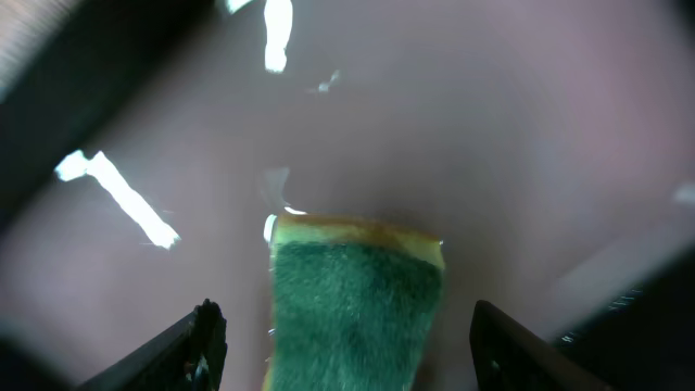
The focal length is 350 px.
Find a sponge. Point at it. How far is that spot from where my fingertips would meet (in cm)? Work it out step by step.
Where the fingertips would meet: pixel (344, 320), depth ≈ 9.5 cm
Sponge: pixel (358, 269), depth ≈ 10.8 cm
Ahead = object depth − fingertip depth = 10.8 − 9.5 = 1.3 cm
Right of the fingertips ≈ 0.4 cm
Down from the fingertips ≈ -1.1 cm
Straight-line distance = √(ahead² + right² + down²) = √(1.3² + 0.4² + (-1.1)²) = 1.7 cm
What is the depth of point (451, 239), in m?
0.131
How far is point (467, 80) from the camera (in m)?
0.118
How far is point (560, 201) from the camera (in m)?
0.127
